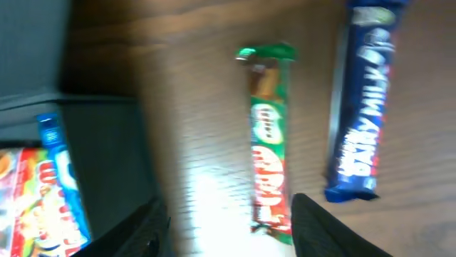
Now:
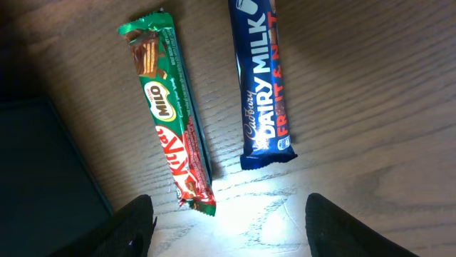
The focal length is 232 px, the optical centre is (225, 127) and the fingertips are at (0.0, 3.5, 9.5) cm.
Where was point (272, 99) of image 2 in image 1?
[375, 140]
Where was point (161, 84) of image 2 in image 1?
[274, 108]
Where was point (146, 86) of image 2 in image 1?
[255, 107]
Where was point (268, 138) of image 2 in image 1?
[359, 175]
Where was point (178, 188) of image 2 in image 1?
[260, 210]
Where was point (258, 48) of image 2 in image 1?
[372, 92]
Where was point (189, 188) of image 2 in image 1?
[272, 213]
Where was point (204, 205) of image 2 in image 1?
[279, 233]
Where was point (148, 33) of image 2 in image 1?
[269, 61]
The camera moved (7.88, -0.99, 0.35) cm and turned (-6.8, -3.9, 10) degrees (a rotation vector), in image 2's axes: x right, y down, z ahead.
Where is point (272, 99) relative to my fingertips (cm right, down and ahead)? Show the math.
In image 1: (375, 140)
Lens distortion: small
With the camera's turn undone = (375, 140) rotated by (6.8, 3.9, -10) degrees = (397, 83)
Parallax in x = 397 − 272 = 125 px
Pixels from centre = 397 − 225 = 172 px
Depth = (focal length × move right − pixels from centre × move ahead) / parallax = (232 × 7.88 − 172 × 0.35) / 125 = (1828.16 − 60.2) / 125 = 1767.96 / 125 = 14.1 cm
Right of the camera = (x − centre x) × depth / focal length = (272 − 225) × 14.1 / 232 = 2.9 cm
Down from the camera = (y − centre y) × depth / focal length = (99 − 127) × 14.1 / 232 = -1.7 cm
From the fingertips = (right, down, depth) − fingertips = (2.9, -1.7, 14.1) − (0.0, 3.5, 9.5) = (2.9, -5.2, 4.6) cm
Between the fingers? no
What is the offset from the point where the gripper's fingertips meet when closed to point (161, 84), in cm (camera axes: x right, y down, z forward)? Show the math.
In image 1: (274, 108)
Lens distortion: small
With the camera's turn undone = (274, 108) rotated by (6.8, 3.9, -10) degrees = (285, 69)
Parallax in x = 285 − 161 = 124 px
Pixels from centre = 285 − 225 = 60 px
Depth = (focal length × move right − pixels from centre × move ahead) / parallax = (232 × 7.88 − 60 × 0.35) / 124 = (1828.16 − 21) / 124 = 1807.16 / 124 = 14.6 cm
Right of the camera = (x − centre x) × depth / focal length = (161 − 225) × 14.6 / 232 = -4.0 cm
Down from the camera = (y − centre y) × depth / focal length = (84 − 127) × 14.6 / 232 = -2.7 cm
From the fingertips = (right, down, depth) − fingertips = (-4.0, -2.7, 14.6) − (0.0, 3.5, 9.5) = (-4.0, -6.2, 5.1) cm
Between the fingers? no
